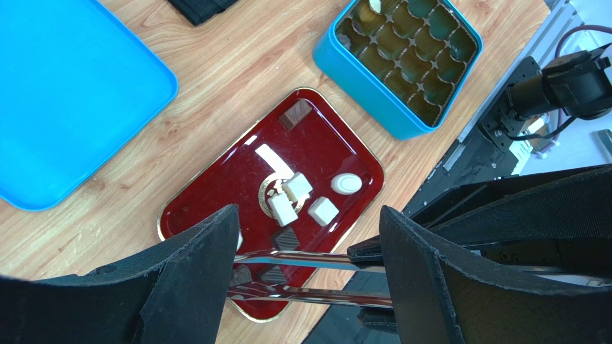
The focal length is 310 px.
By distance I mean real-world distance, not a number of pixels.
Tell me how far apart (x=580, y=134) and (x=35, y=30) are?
0.837 meters

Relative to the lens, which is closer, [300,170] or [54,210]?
[54,210]

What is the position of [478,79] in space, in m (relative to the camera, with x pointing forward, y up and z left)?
(0.510, 0.158, -0.278)

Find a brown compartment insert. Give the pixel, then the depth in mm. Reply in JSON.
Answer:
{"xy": [409, 64], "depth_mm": 403}

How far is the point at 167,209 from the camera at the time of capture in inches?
12.08

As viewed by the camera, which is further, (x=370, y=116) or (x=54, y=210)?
(x=370, y=116)

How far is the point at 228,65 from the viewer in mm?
360

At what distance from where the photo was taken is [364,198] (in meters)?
0.399

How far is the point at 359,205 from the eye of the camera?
395 millimetres

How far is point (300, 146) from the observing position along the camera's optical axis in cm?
37.8

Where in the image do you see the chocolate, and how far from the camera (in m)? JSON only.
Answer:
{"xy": [296, 188], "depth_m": 0.354}

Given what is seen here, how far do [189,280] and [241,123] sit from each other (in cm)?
28.8

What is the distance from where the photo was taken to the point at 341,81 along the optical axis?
0.400m

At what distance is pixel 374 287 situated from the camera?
0.395 metres

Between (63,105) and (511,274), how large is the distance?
1.214ft

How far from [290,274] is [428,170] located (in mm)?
248

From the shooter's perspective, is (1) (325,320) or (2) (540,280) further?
(1) (325,320)

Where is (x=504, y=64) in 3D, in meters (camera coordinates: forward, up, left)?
(0.539, 0.193, -0.340)

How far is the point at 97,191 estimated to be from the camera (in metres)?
0.299
